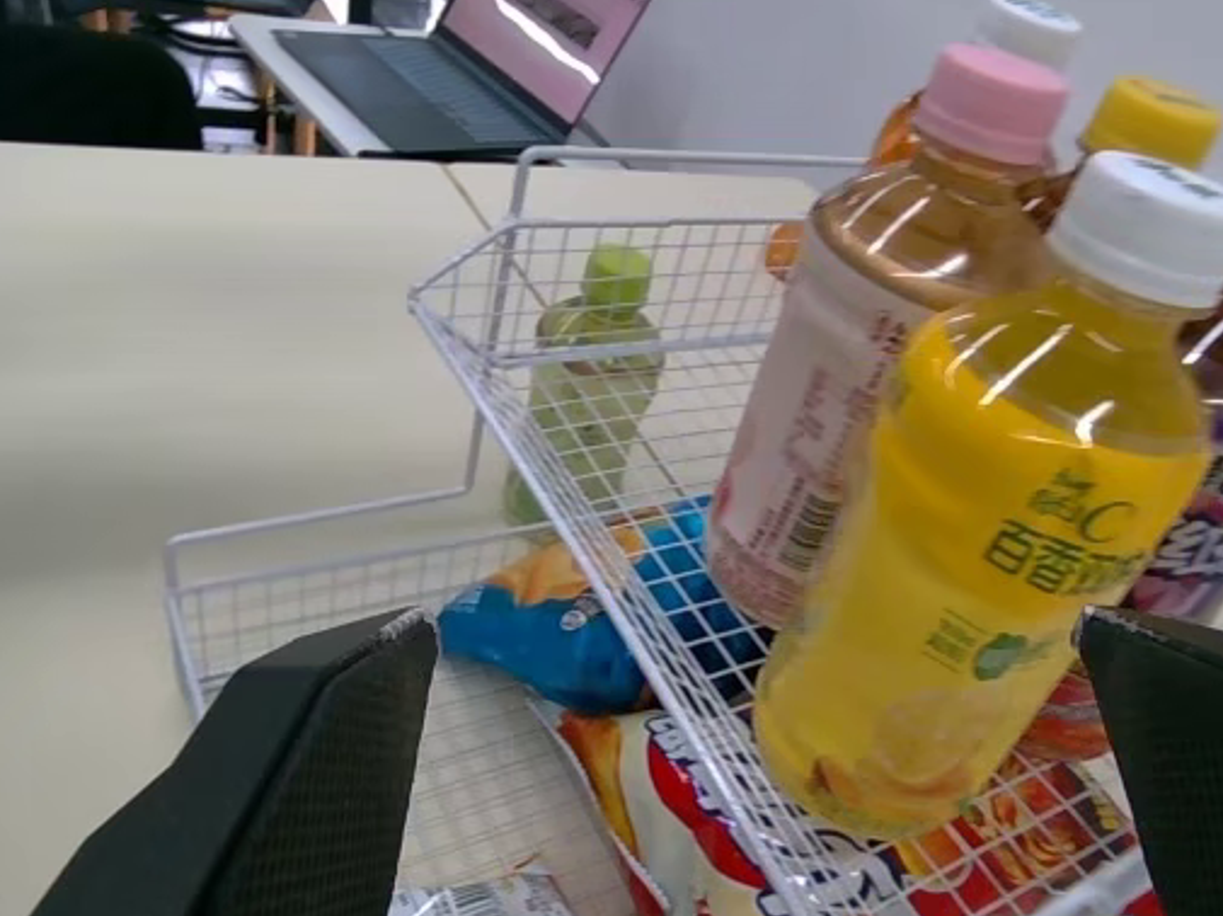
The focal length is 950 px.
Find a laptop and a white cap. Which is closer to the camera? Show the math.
Laptop: at (529, 37), depth ≈ 103.9 cm
White cap: at (1149, 229), depth ≈ 15.3 cm
Depths: 15.3 < 103.9
Answer: white cap
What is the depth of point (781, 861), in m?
0.194
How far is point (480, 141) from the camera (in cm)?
95.6
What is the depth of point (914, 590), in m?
0.185
